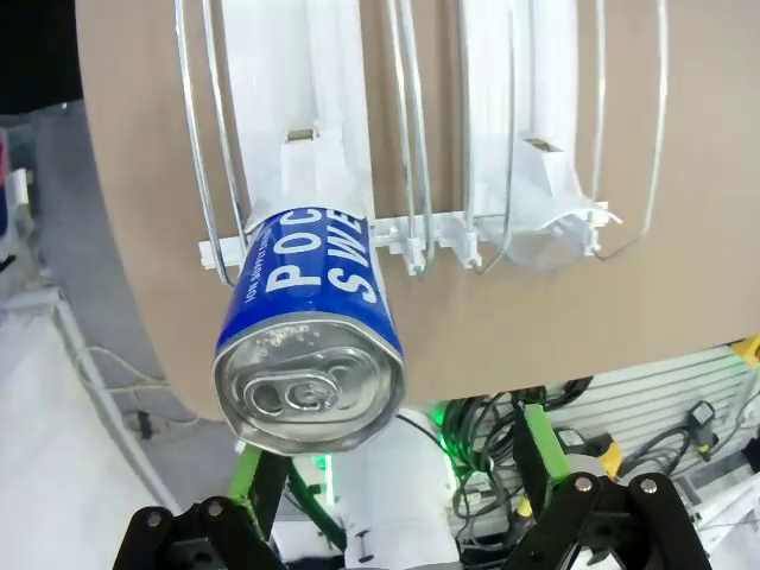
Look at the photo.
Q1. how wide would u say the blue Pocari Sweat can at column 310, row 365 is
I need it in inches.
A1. Probably around 1.8 in.

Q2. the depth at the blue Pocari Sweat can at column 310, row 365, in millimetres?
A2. 107 mm.

